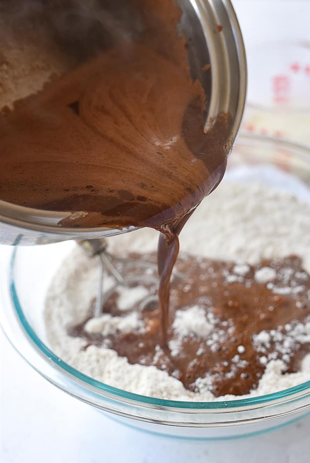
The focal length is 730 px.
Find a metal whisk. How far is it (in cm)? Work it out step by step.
Pixel: (108, 263)
Edge pixels: (77, 241), (153, 301)
Size in pixels = √((153 - 77)² + (301 - 241)²) = 97 px
Real size ≈ 7.5 cm
Depth = focal length · real size / size in pixels = 730 · 7.5 / 97 = 56.4 cm
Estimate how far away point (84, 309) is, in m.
0.559
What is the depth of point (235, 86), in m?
0.469
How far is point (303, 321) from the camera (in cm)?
54.1
